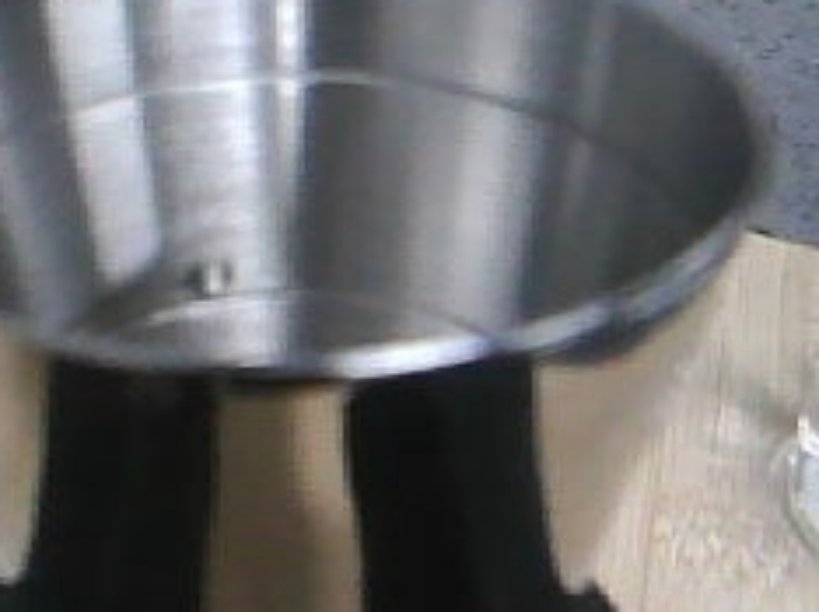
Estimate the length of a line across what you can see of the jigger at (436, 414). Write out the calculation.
True size ≈ 3.5 cm
Edges: (29, 598), (699, 297)
Size in pixels = √((699 - 29)² + (598 - 297)²) = 735 px
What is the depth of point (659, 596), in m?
0.23
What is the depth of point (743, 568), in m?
0.23
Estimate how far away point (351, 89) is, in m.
0.11
